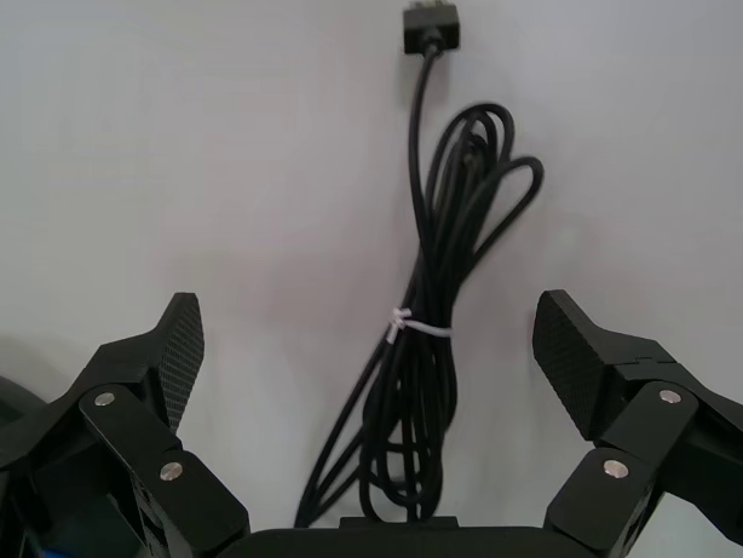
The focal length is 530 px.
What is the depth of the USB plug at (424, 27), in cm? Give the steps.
Actual size: about 1.7 cm
Edge pixels: (403, 27), (459, 27)
Size in the image = 459 - 403 = 56 px
Distance from the camera = focal length * actual size / size in the image = 530 * 1.7 / 56 = 16.1 cm
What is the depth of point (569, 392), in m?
0.134
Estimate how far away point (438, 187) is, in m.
0.175
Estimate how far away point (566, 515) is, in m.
0.076
